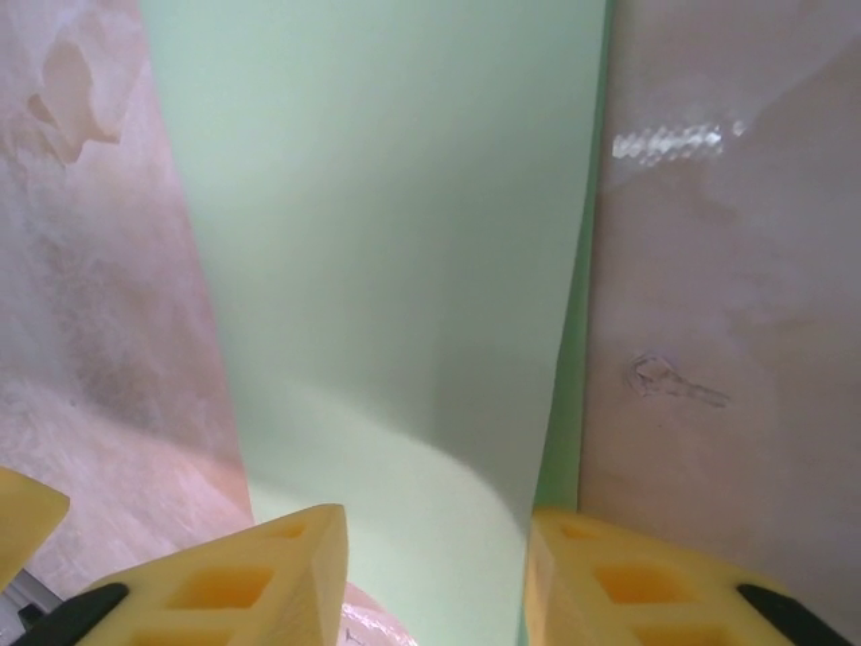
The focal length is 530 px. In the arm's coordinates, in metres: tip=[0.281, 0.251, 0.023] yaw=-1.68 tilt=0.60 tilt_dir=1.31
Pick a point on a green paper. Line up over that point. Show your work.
Green paper: at (384, 155)
Where the gripper would land: (472, 488)
Error right in the picture ≈ -0.018 m
Error up in the picture ≈ 0.062 m
Picture right, in the arm's axes = (cos(yaw), sin(yaw)) = (cos(-1.68), sin(-1.68)) = (-0.109, -0.994)
Picture up, in the arm's axes = (-sin(yaw), cos(yaw)) = (0.994, -0.109)
Move = error right × picture right + error up × picture up = -0.018 × (-0.109, -0.994) + 0.062 × (0.994, -0.109) = (0.064, 0.011) m
Goal = tip + move = (0.281, 0.251) + (0.064, 0.011) = (0.345, 0.262) m
Length of the move = √(0.064² + 0.011²) = 0.065 m
Already lined up (within 0.02 m)? 0.065 ≥ 0.02, so no
